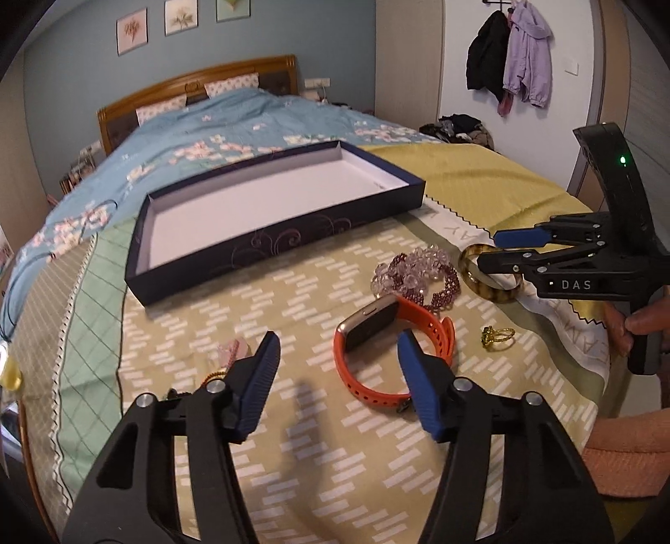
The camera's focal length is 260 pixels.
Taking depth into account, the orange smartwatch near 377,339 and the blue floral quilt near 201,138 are 97 centimeters apart.
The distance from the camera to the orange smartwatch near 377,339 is 15 centimeters.
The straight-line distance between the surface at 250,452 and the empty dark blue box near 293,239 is 16 centimeters.
